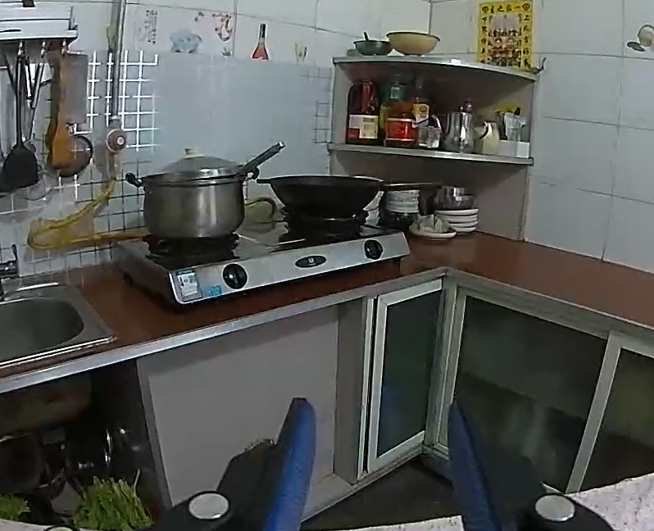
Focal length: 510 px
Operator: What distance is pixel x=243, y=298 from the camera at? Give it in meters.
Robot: roughly 1.094 meters
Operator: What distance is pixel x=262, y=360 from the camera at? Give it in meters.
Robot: roughly 1.145 meters
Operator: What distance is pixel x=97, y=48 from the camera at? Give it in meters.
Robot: roughly 1.194 meters
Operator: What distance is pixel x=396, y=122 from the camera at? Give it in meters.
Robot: roughly 1.715 meters
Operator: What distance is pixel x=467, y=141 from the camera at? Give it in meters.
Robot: roughly 1.690 meters
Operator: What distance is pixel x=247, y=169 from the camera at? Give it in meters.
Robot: roughly 1.069 meters
